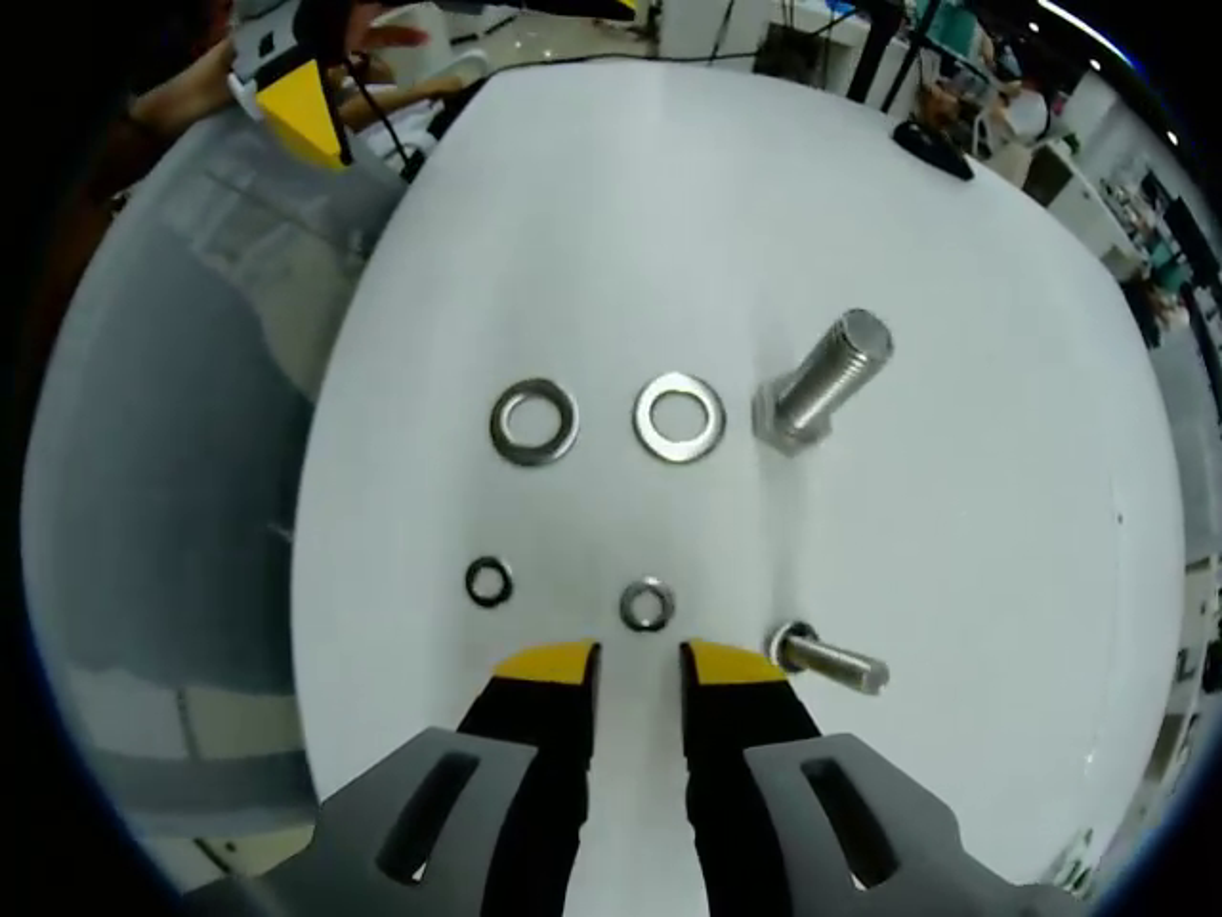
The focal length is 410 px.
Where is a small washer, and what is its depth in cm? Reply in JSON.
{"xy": [673, 383], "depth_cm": 15.5}
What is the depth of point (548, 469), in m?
0.15
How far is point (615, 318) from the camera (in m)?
0.16
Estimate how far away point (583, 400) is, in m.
0.15
